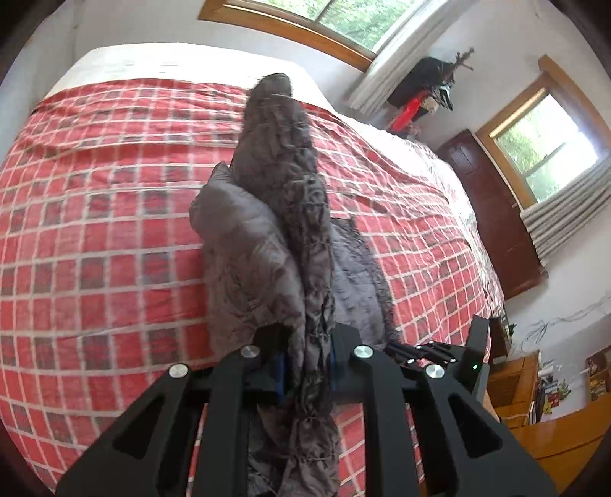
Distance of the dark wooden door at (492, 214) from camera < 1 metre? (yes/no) No
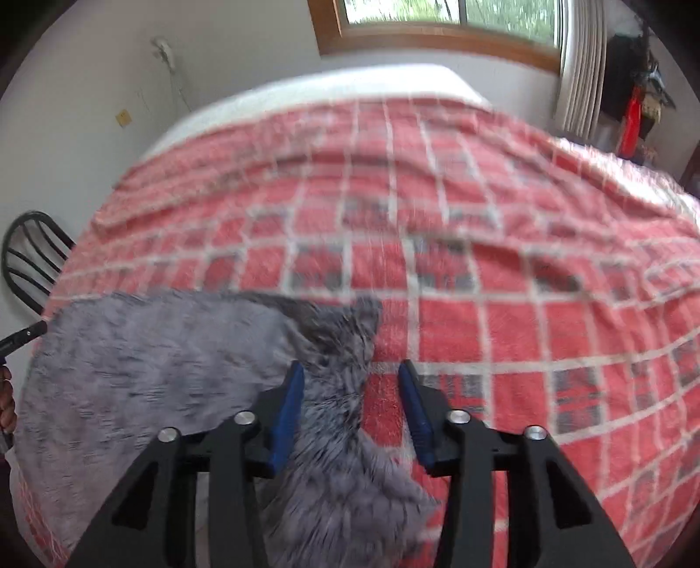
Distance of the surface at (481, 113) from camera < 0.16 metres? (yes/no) No
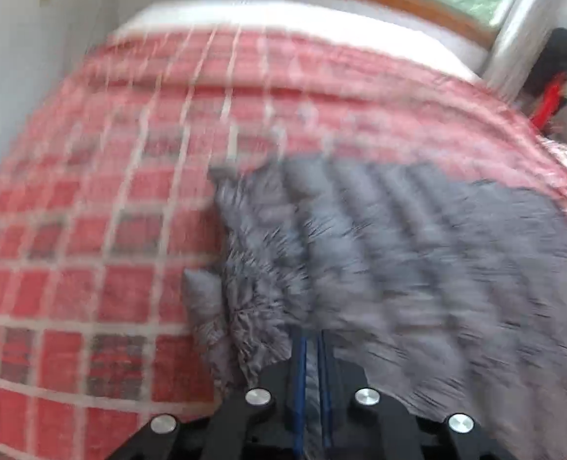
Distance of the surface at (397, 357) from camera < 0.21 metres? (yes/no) Yes
